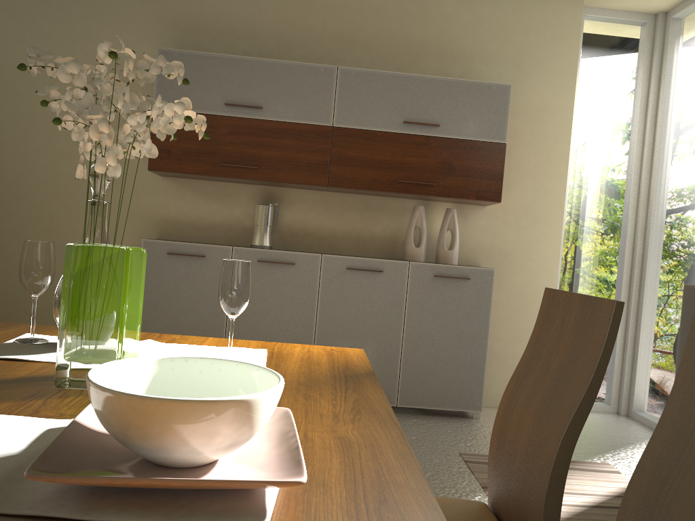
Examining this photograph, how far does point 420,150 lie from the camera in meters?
3.95

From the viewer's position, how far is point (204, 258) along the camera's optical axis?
3.89 metres

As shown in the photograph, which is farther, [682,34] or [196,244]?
[682,34]

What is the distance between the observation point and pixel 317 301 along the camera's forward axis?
3.94 metres

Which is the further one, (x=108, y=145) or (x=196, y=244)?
(x=196, y=244)

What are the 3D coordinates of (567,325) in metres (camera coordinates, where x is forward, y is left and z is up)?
(1.33, -0.49, -0.14)

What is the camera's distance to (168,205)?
4204mm

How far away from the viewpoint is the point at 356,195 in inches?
168

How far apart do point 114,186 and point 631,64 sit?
12.7ft

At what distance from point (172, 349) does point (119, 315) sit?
0.43 meters

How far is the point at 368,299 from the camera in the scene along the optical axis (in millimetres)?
3960

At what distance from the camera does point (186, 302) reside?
3892 millimetres

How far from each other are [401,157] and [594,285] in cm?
183

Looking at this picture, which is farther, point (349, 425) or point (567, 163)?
point (567, 163)

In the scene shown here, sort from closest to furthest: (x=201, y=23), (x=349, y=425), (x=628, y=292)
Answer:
(x=349, y=425)
(x=201, y=23)
(x=628, y=292)

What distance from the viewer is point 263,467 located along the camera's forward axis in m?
0.70

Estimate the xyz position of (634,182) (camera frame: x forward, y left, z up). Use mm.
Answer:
(4495, -2147, 585)

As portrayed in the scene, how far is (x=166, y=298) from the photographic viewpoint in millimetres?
3883

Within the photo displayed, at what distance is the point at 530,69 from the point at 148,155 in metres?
3.83

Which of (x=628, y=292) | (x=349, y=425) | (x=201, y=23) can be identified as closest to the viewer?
(x=349, y=425)

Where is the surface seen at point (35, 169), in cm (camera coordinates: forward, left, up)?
(415, 215, 63)

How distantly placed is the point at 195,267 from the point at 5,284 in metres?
1.41

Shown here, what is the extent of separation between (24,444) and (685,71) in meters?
4.64
